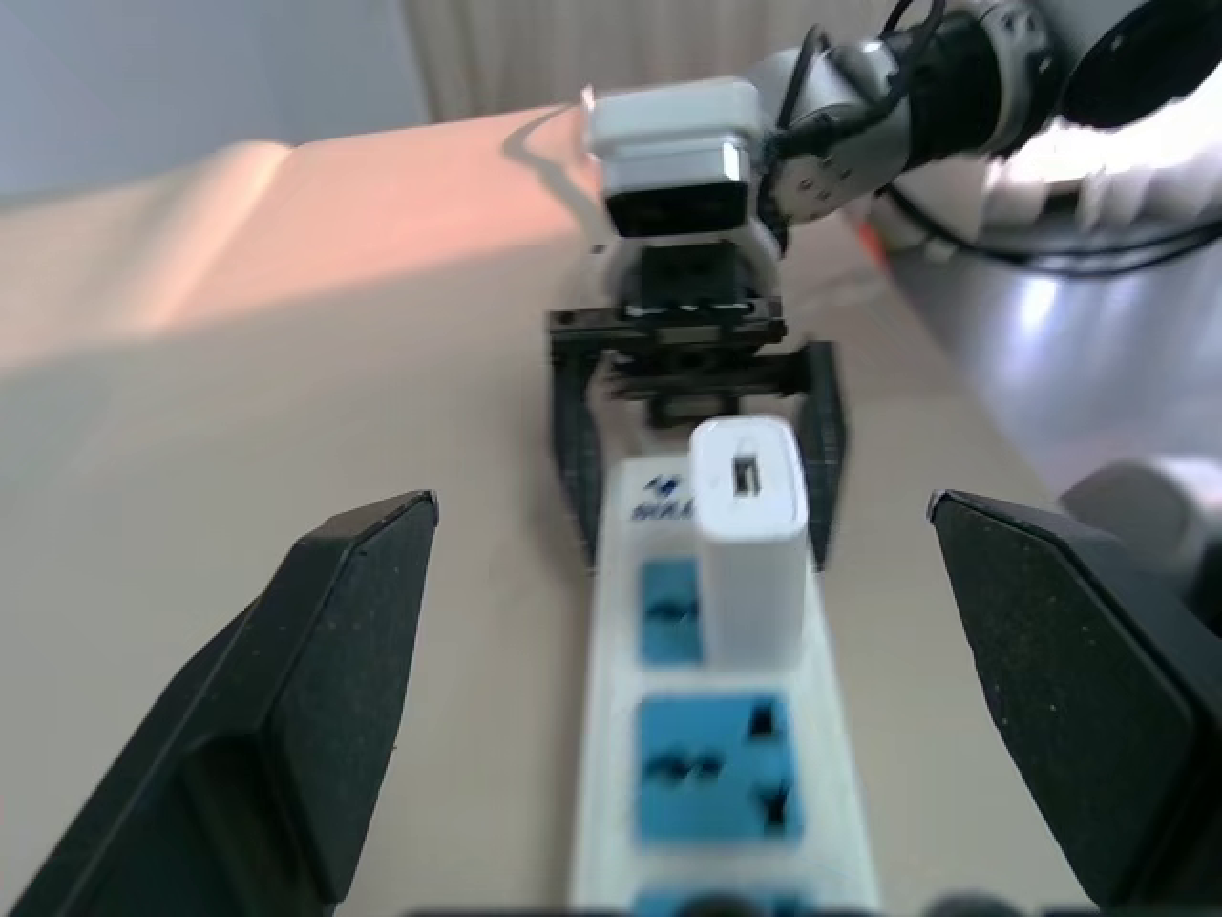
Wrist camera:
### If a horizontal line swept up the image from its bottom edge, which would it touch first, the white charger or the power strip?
the power strip

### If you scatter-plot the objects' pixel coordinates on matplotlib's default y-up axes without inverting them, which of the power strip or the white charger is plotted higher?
the power strip

